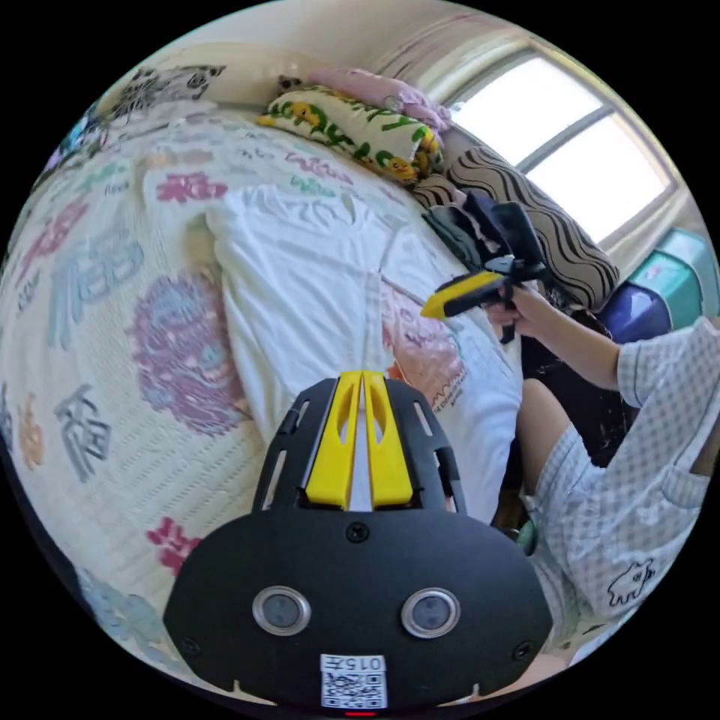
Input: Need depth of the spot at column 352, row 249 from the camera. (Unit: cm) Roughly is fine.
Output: 33
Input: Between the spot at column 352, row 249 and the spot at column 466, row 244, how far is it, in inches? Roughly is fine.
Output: 26
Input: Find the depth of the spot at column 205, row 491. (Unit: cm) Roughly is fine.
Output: 12
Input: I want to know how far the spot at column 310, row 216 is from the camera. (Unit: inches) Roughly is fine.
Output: 13
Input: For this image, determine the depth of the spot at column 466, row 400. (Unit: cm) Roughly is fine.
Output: 33
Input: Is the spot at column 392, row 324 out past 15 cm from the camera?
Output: Yes
